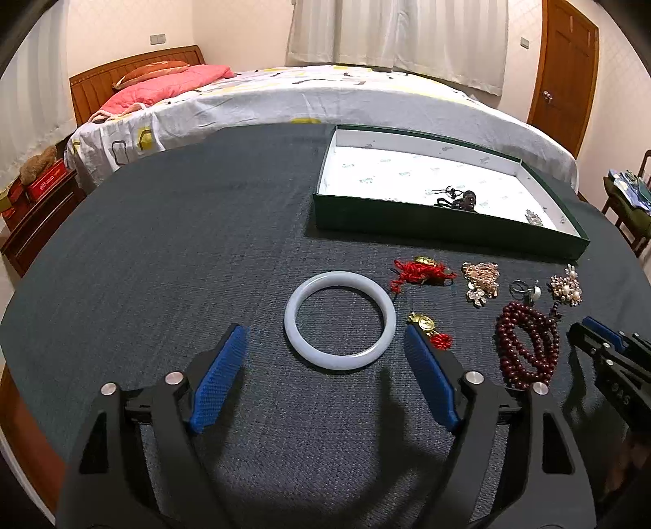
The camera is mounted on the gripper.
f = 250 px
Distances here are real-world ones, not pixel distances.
dist pixel (324, 410) to pixel (434, 77): 202.2 cm
pixel (434, 77) z-depth: 132.2 cm
lens-to-pixel (222, 418) distance: 10.9 cm
estimated depth of pixel (502, 118): 43.6 cm
distance camera to pixel (379, 388): 12.4 cm
